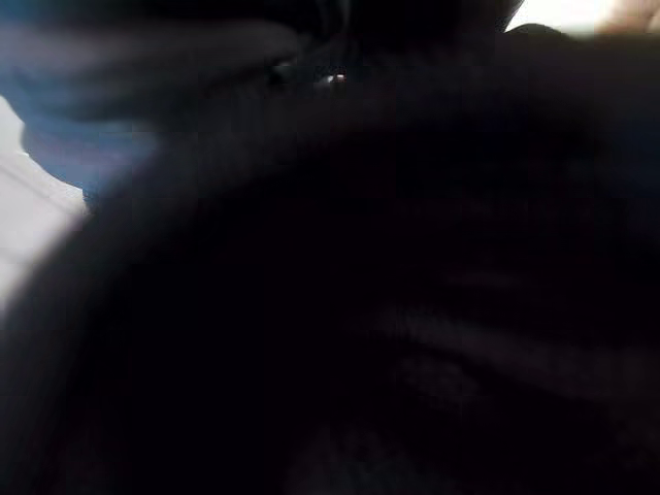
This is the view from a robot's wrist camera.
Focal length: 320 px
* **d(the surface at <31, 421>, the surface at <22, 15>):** 98 mm.
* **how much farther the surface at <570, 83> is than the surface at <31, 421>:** 21 mm.
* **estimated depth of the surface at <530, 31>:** 66 mm.
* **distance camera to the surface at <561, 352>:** 68 mm.
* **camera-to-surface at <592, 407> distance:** 62 mm.
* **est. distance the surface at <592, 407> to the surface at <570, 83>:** 65 mm.
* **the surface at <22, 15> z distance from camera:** 80 mm.
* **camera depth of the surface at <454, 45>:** 67 mm.
